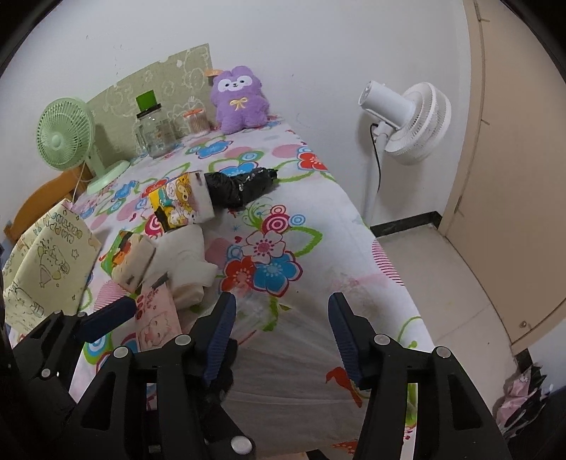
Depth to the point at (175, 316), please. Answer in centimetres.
12.7 cm
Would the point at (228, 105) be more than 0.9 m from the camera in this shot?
Nope
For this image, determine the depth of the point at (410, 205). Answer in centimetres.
100.2 cm
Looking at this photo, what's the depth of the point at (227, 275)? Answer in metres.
0.181 m
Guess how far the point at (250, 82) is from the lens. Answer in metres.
0.450 m
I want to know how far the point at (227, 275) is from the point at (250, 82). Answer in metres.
0.519 m
